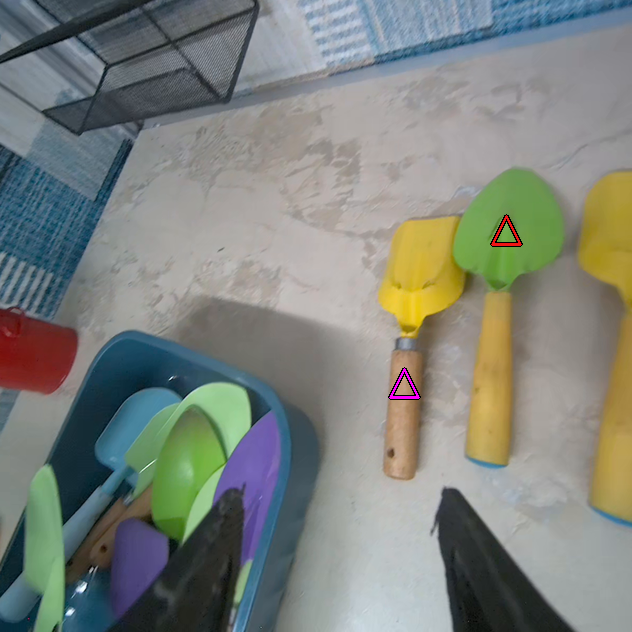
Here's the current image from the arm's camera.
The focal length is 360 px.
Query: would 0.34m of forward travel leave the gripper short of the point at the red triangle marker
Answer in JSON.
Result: {"estimate": false}
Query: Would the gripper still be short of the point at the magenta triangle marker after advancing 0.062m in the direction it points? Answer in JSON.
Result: {"estimate": true}
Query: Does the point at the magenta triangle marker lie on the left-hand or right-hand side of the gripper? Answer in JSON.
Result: {"estimate": "right"}
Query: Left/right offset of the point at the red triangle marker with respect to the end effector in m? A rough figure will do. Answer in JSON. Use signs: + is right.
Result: {"right_m": 0.11}
